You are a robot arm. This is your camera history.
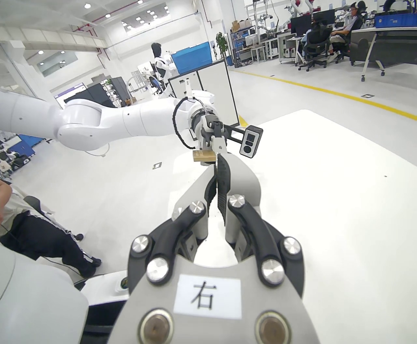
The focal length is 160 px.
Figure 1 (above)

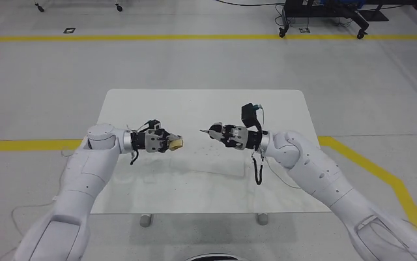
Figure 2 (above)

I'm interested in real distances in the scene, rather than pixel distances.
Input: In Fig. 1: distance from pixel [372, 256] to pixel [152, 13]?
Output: 724 cm.
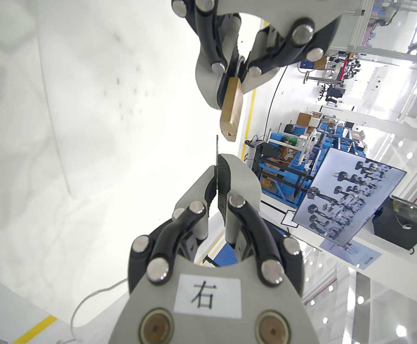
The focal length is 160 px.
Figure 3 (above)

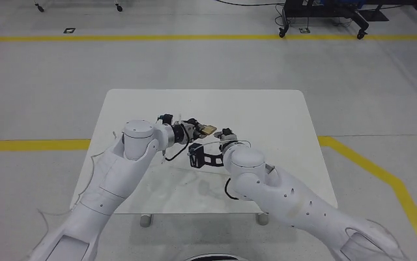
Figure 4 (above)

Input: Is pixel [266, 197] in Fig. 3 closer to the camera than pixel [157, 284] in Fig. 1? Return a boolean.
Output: False
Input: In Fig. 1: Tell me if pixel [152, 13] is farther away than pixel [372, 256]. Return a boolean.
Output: True
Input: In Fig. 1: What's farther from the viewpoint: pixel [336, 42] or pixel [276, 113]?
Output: Pixel [336, 42].
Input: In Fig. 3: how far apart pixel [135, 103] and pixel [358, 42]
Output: 323 cm.
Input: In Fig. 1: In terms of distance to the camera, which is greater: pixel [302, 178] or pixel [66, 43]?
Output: Pixel [66, 43].
